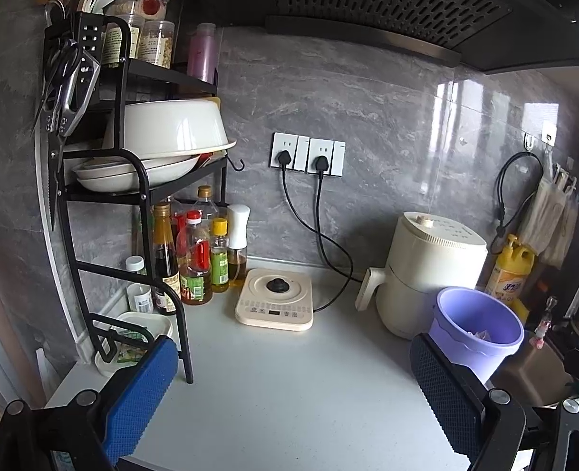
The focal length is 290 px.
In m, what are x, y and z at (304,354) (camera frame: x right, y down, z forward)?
(0.031, 0.235, 0.548)

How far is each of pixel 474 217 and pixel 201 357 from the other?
79.1 centimetres

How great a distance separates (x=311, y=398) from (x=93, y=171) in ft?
1.599

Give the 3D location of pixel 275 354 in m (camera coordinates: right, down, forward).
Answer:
(-0.029, 0.232, 0.539)

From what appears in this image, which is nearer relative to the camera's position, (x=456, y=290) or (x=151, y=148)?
(x=151, y=148)

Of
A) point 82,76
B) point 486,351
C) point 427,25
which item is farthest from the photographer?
point 427,25

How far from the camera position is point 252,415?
399mm

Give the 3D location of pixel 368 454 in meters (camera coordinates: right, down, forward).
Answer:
(0.121, 0.330, 0.341)

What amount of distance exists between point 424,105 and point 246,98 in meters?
0.442

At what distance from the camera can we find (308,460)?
0.331 m

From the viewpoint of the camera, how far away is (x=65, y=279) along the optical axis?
1.230 ft

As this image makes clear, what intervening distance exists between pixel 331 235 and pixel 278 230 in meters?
0.140

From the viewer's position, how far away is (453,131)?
2.125ft

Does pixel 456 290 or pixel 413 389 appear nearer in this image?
pixel 413 389

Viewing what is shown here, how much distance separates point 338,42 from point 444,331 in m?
0.666

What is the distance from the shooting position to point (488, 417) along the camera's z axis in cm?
5.7

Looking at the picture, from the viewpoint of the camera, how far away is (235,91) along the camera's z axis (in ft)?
2.130

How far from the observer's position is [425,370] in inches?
3.61

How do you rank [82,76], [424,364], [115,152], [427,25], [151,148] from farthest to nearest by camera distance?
[427,25] > [151,148] > [115,152] > [82,76] > [424,364]

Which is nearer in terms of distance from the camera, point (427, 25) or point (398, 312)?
point (427, 25)

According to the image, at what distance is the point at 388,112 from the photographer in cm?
64.8

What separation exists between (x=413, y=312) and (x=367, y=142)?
413 millimetres

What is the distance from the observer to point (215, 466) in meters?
0.303
